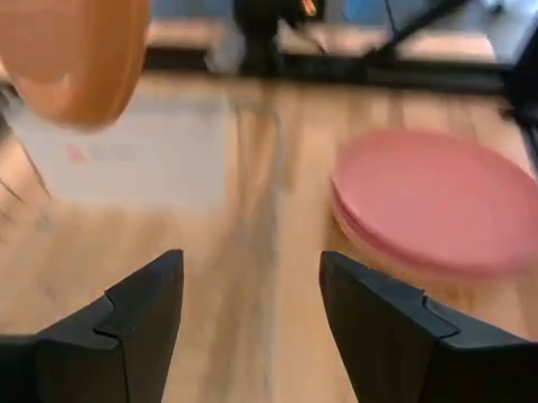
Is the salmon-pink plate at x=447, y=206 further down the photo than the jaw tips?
no
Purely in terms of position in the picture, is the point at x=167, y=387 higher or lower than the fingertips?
lower
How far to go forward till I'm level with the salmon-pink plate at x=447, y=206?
240 millimetres
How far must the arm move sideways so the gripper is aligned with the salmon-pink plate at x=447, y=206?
right: 216 millimetres
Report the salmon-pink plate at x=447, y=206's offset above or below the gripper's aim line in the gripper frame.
down: 68 millimetres
